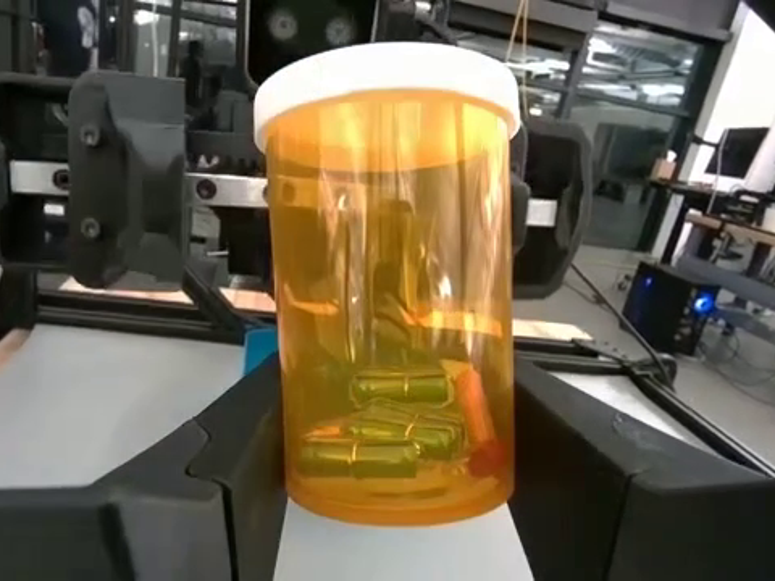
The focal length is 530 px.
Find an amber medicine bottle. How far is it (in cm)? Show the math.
Location: (385, 275)
Edge pixels: (387, 42), (387, 525)
Span in pixels = 525 − 42 = 483 px
Physical span ≈ 7.2 cm
Depth = focal length × physical span ÷ span in pixels = 530 × 7.2 ÷ 483 = 7.9 cm
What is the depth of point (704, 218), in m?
3.263
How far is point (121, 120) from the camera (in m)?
0.133
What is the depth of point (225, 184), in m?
0.159
